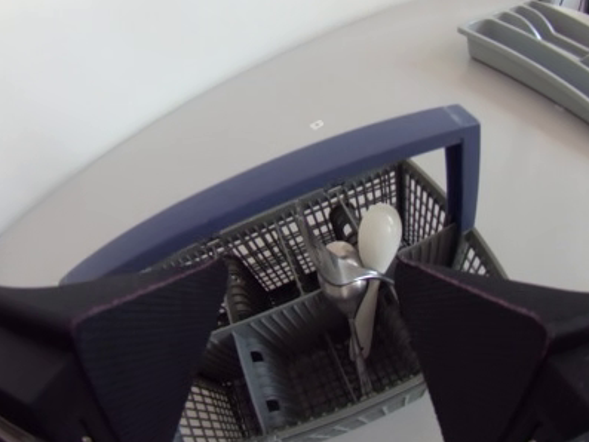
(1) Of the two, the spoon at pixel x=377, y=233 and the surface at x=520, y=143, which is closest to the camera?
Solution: The spoon at pixel x=377, y=233.
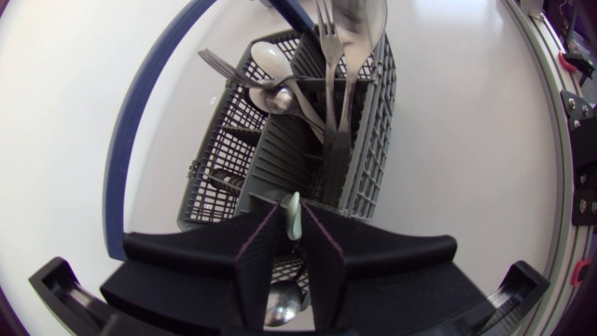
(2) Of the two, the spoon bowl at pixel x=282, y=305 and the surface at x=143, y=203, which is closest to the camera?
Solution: The spoon bowl at pixel x=282, y=305.
